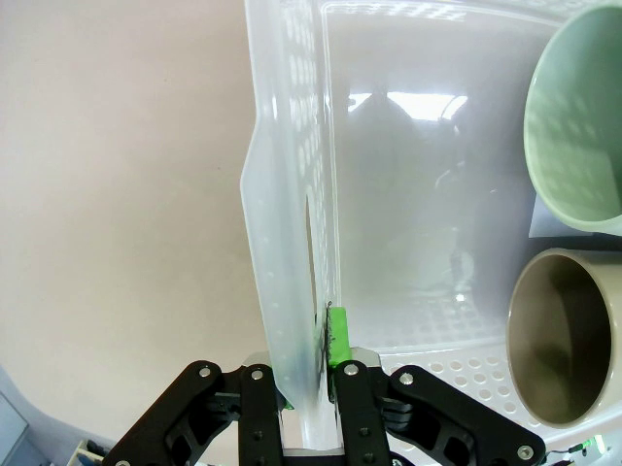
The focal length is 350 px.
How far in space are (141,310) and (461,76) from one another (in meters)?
0.241

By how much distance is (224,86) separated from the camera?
0.503 feet

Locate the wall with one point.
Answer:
(288, 244)

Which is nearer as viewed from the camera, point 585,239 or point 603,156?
point 603,156

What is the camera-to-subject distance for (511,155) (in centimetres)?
15.5

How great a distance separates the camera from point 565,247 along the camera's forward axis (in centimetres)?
18.8

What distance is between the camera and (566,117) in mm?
136

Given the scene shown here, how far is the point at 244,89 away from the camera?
0.506 feet

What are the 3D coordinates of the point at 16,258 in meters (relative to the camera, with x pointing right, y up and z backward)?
(-0.249, -0.018, -0.222)

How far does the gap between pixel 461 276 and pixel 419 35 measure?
0.128 m

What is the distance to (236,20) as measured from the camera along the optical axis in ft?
0.455

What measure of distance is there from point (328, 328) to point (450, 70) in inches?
4.95

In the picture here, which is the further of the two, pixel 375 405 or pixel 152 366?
pixel 152 366

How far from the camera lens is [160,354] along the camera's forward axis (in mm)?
241

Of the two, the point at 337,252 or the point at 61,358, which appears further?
the point at 61,358

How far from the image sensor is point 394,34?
0.136 meters

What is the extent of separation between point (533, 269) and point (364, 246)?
9.7 centimetres

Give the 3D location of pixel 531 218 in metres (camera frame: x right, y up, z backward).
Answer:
(0.122, 0.010, -0.169)
